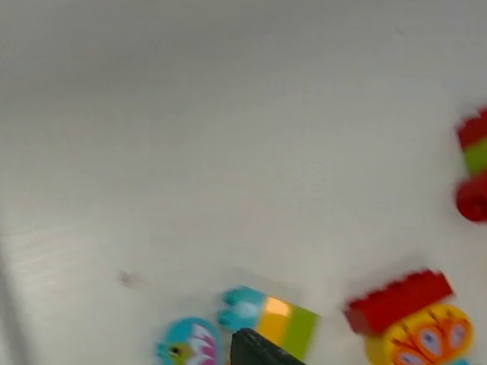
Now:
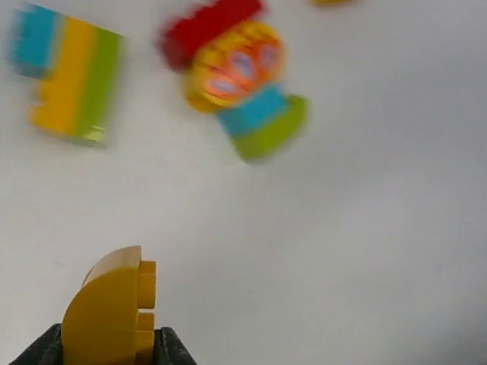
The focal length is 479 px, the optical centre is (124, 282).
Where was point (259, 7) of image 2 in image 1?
[448, 292]
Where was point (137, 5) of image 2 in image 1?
[327, 280]
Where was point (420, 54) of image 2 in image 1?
out of view
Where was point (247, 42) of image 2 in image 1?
[435, 321]
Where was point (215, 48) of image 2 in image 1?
[404, 326]
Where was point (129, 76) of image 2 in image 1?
[317, 338]
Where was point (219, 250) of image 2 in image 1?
out of view
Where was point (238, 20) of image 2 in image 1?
[427, 303]
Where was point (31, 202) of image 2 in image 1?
out of view
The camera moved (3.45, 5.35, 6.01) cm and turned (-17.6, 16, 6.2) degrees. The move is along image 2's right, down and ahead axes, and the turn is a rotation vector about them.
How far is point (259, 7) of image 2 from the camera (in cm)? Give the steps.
In image 1: (448, 292)
Lens distortion: small
Without the rotation = (448, 292) rotated by (17.6, -16, -6.2) degrees = (282, 123)
Parallax in y = 123 - 7 = 116 px
Pixels from centre = 123 - 282 = -159 px
Depth = (focal length × move down - pixels from centre × move ahead) / parallax = (479 × 5.35 - (-159) × 6.01) / 116 = (2562.65 - (-955.59)) / 116 = 3518.24 / 116 = 30.3 cm
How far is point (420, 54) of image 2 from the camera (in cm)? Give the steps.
In image 1: out of view, so can't triangulate
Depth by eye ≈ 36.3 cm
